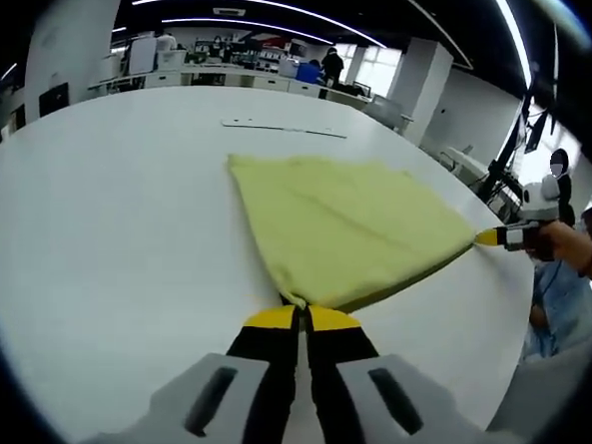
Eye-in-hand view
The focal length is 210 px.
Out of the spot at pixel (x=258, y=111) and the thin white strip near (x=284, y=129), which one is the farther away?
Options: the thin white strip near (x=284, y=129) | the spot at pixel (x=258, y=111)
=> the spot at pixel (x=258, y=111)
what depth is the pale yellow folded cloth garment near (x=349, y=227) at
Options: 12.7 centimetres | 8.4 centimetres | 29.2 centimetres | 19.3 centimetres
=> 19.3 centimetres
please estimate depth for the spot at pixel (x=410, y=116)
Options: 40.5 centimetres | 341.2 centimetres | 167.7 centimetres | 82.4 centimetres
=> 341.2 centimetres
